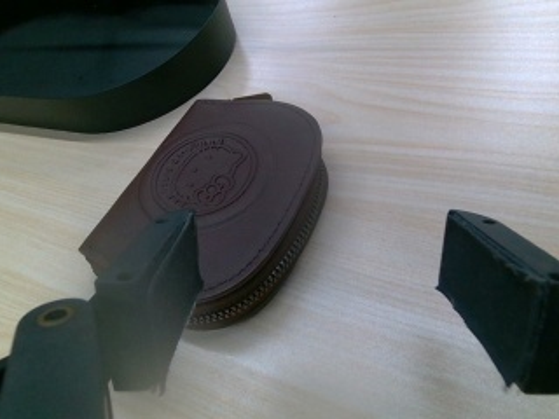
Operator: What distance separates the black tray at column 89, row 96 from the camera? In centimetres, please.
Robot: 22.1 cm
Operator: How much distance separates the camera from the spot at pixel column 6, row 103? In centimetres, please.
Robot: 25.3 cm
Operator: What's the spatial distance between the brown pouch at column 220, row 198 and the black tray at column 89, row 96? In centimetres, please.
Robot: 12.3 cm
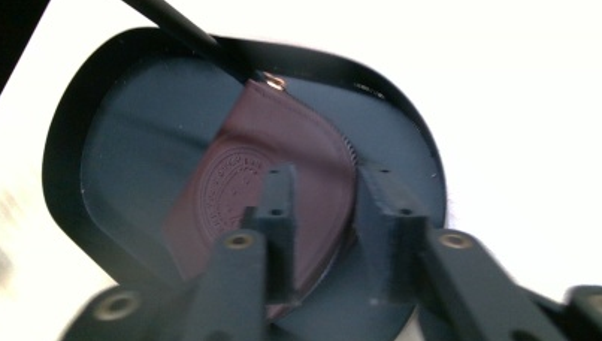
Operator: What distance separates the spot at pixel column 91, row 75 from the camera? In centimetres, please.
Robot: 26.0 cm
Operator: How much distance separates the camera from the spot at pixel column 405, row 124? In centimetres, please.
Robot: 15.7 cm
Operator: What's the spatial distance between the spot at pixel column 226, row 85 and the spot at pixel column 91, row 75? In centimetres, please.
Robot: 12.8 cm
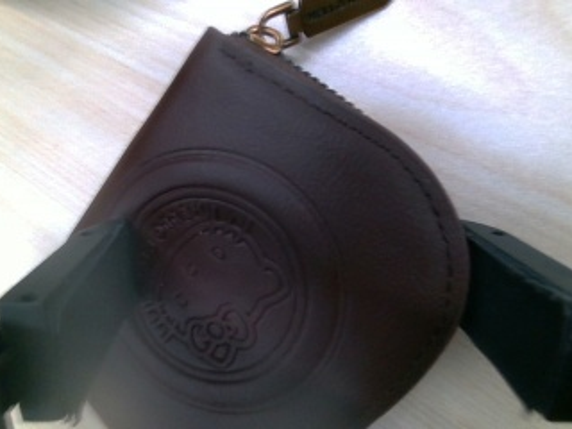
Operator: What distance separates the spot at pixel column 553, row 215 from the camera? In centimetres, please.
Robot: 9.7 cm
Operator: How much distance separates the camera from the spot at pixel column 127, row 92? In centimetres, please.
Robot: 11.3 cm
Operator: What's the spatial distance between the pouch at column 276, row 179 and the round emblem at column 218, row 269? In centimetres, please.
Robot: 2.5 cm
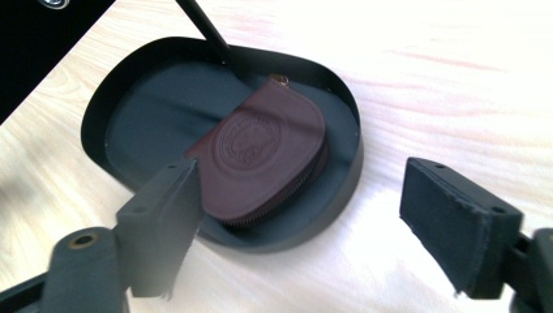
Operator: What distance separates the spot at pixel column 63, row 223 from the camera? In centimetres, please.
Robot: 27.8 cm
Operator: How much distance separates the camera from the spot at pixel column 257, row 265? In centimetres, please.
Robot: 19.2 cm
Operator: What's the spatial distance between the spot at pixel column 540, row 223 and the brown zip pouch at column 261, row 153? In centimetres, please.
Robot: 16.1 cm
